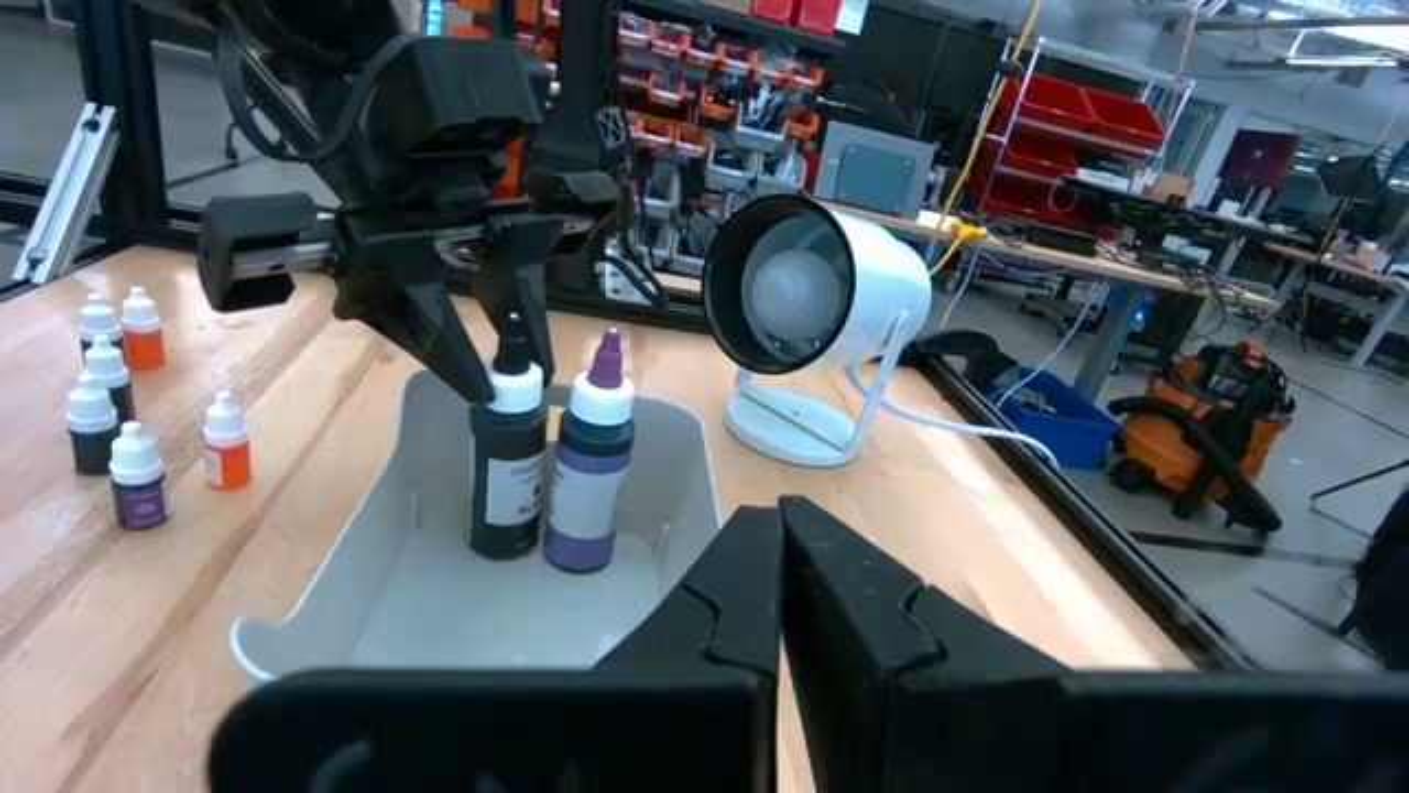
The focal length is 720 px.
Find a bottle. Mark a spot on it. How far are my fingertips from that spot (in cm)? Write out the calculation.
Where the fingertips would meet: at (777, 521), depth ≈ 10.9 cm
Bottle: at (595, 432), depth ≈ 31.2 cm
Forward = object depth − fingertip depth = 31.2 − 10.9 = 20.3 cm
Right of the fingertips ≈ -5.9 cm
Down from the fingertips ≈ -0.4 cm
Distance = √(forward² + right² + down²) = √(20.3² + (-5.9)² + (-0.4)²) = 21.1 cm
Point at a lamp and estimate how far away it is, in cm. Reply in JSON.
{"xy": [815, 289], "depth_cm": 45.2}
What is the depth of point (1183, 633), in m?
0.404
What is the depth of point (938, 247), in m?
2.561
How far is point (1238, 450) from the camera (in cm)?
243.2
